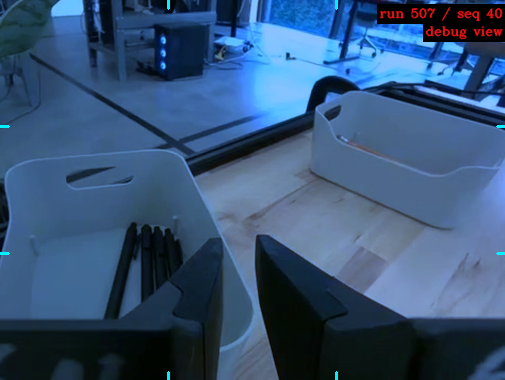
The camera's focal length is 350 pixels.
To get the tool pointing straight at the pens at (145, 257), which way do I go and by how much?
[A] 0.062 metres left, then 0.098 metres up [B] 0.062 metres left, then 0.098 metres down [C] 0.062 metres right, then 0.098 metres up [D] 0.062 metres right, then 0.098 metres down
[B] 0.062 metres left, then 0.098 metres down
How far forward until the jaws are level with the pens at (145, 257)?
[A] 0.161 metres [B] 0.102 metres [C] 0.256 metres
[A] 0.161 metres
